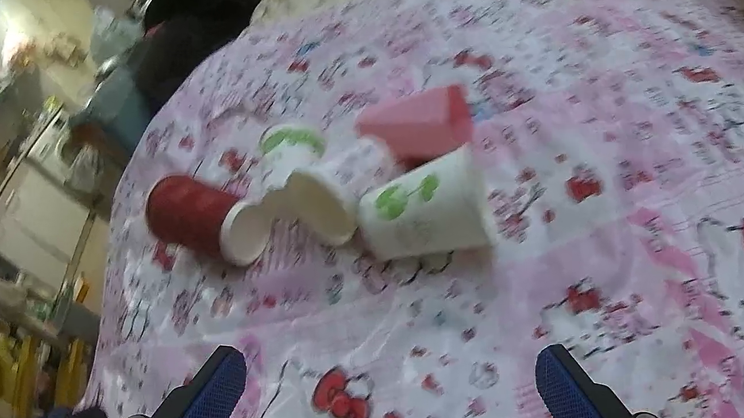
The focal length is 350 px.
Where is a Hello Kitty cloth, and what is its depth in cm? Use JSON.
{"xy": [680, 227], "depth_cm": 18.1}
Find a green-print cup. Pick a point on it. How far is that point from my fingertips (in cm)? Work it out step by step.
Where the fingertips would meet: pixel (392, 345), depth ≈ 12.9 cm
Green-print cup: pixel (434, 209), depth ≈ 21.4 cm
Ahead = object depth - fingertip depth = 21.4 - 12.9 = 8.5 cm
Right of the fingertips ≈ 2.6 cm
Down from the fingertips ≈ -6.0 cm
Total distance = sqrt(ahead^2 + right^2 + down^2) = sqrt(8.5^2 + 2.6^2 + (-6.0)^2) = 10.7 cm
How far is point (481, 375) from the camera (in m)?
0.20
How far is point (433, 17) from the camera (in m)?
0.44
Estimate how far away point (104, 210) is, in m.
0.89
